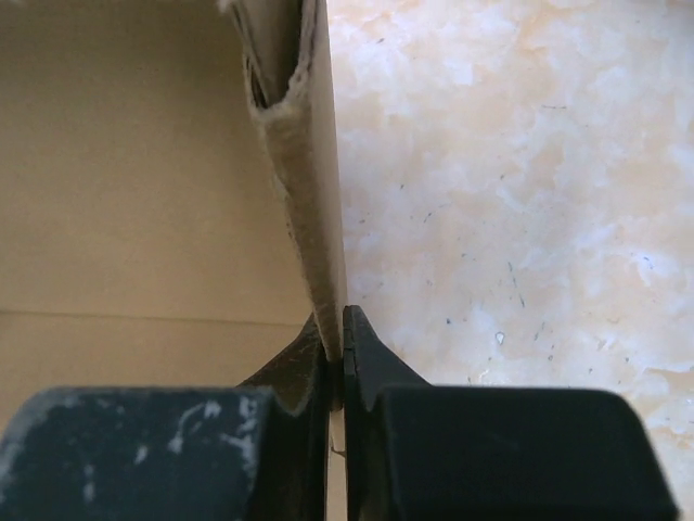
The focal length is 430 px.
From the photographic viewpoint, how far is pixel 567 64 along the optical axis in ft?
0.761

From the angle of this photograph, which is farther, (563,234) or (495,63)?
(495,63)

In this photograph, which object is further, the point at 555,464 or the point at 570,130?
the point at 570,130

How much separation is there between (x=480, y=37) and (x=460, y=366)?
0.183 m

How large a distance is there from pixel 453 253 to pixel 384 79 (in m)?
0.107

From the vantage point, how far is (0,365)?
8.89 inches

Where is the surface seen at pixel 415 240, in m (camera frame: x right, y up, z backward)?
(0.036, 0.012, -0.223)

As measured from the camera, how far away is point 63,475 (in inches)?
1.16

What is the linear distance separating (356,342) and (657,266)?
183mm

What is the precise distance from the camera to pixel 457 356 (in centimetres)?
21.1

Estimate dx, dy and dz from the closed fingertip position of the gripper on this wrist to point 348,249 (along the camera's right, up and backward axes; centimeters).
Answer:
(0.5, 2.8, -7.7)

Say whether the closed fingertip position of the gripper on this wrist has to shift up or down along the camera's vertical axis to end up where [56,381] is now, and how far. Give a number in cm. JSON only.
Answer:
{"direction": "down", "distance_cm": 4.2}

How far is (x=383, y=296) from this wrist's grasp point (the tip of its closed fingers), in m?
0.074

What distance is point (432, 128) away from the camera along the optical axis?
23.3cm

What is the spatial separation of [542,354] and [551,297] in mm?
28

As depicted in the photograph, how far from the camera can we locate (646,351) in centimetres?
20.3

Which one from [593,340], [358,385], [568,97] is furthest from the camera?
[568,97]

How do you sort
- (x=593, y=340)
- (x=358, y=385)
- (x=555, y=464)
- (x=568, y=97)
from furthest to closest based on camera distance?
(x=568, y=97) > (x=593, y=340) > (x=358, y=385) > (x=555, y=464)

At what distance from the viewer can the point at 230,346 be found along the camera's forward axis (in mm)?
222

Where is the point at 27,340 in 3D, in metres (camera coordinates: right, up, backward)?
(-0.176, -0.042, -0.231)

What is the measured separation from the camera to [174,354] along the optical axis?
0.730ft

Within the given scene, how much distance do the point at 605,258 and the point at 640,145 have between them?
0.211ft

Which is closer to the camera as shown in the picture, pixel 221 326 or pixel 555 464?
pixel 555 464

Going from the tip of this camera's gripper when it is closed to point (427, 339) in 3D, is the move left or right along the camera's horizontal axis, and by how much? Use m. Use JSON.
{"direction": "right", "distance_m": 0.044}

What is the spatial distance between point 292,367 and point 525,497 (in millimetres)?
67

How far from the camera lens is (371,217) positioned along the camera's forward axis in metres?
0.228

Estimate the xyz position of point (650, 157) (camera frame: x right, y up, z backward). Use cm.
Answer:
(15.8, 5.5, -21.9)
